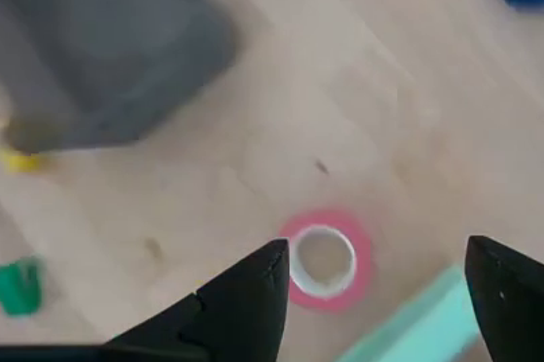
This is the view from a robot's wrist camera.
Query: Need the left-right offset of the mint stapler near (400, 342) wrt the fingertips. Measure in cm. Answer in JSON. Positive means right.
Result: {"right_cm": 2.7}
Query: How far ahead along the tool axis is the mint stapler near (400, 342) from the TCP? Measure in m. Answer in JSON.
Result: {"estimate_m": 0.104}
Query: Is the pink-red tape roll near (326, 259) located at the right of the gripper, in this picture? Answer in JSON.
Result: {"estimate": false}
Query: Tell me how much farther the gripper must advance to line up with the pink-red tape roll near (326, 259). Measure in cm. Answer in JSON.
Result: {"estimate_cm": 15.7}
